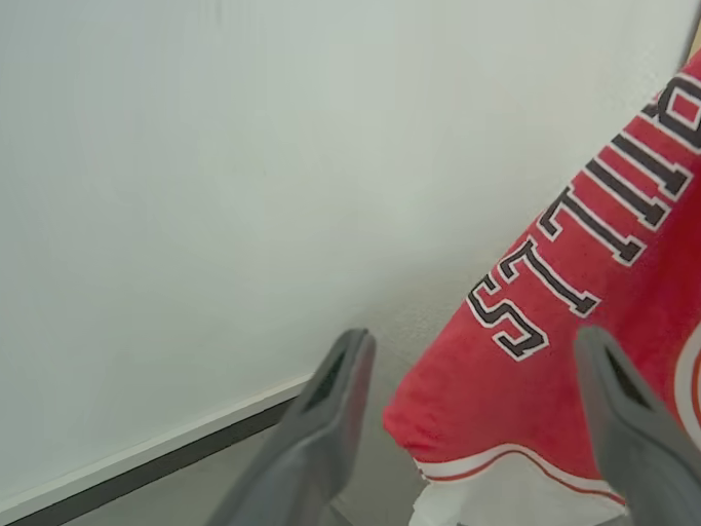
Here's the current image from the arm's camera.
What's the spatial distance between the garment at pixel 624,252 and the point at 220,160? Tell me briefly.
About 54.2 centimeters, straight-line.
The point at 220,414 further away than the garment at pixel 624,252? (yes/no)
Yes
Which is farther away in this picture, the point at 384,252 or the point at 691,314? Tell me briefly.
the point at 384,252
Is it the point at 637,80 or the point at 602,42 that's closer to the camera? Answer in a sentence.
It looks like the point at 602,42 is nearer.
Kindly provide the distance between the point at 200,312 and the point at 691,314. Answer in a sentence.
I'd say 62.3 centimeters.
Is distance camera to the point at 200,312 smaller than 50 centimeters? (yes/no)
No
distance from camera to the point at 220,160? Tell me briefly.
Approximately 65.0 centimeters.
